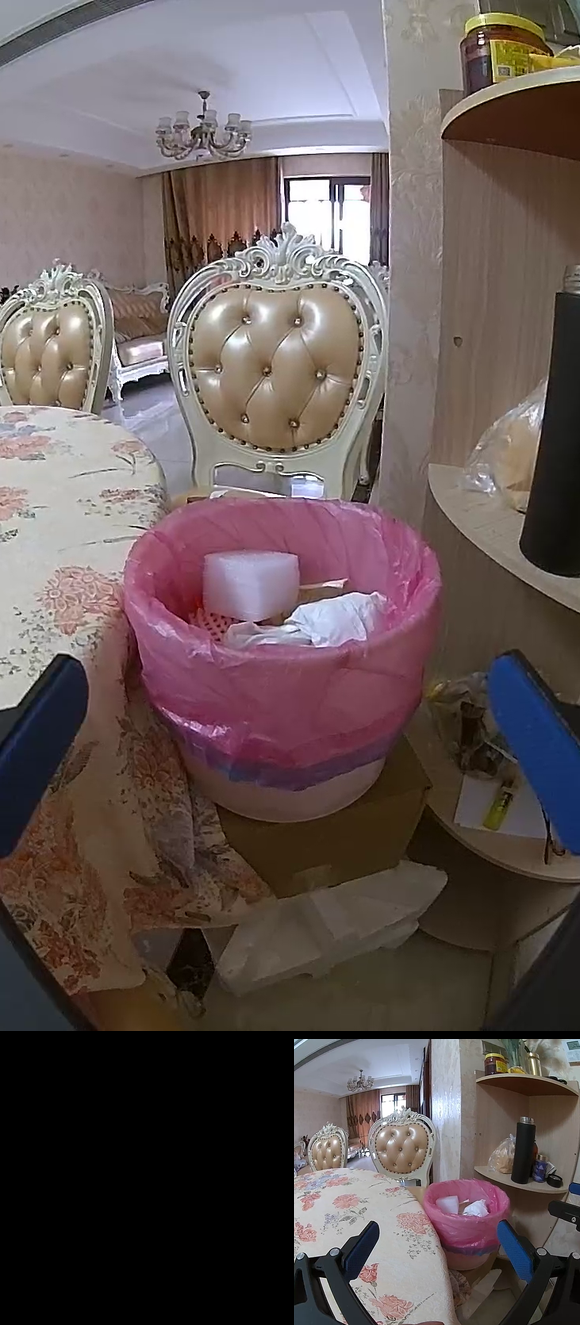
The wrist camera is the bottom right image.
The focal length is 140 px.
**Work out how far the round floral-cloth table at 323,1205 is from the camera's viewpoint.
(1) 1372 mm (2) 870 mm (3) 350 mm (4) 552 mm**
(3)

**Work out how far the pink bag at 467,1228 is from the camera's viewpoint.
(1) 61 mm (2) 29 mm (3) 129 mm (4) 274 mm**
(4)

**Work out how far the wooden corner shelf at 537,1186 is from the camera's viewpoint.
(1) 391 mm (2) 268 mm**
(1)

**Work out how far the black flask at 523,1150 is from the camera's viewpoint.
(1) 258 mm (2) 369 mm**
(2)

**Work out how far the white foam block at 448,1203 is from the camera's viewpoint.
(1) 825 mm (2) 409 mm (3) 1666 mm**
(2)

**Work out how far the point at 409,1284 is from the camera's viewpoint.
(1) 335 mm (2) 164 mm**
(2)

